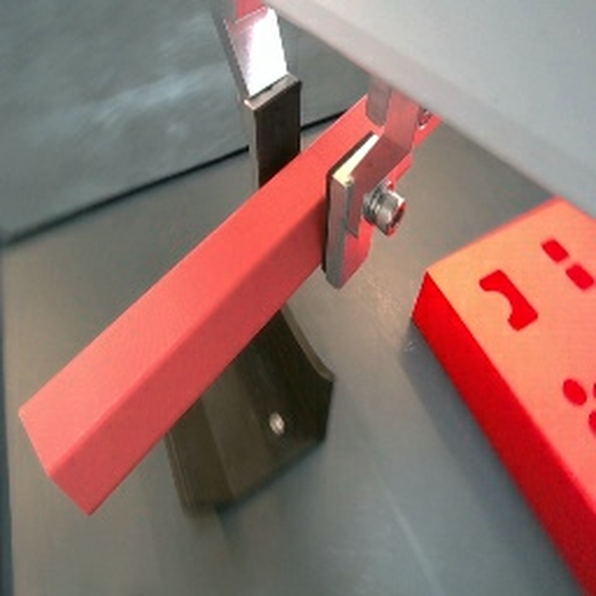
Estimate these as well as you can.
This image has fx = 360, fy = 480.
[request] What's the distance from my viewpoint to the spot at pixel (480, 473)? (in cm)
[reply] 26.8 cm
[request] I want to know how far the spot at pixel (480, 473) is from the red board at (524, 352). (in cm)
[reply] 7.4 cm
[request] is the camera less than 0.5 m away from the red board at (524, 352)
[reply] yes
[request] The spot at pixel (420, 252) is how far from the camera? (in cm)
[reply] 37.4 cm
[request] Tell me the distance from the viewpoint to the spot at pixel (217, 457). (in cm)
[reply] 26.5 cm
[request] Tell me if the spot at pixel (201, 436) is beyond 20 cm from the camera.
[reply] yes
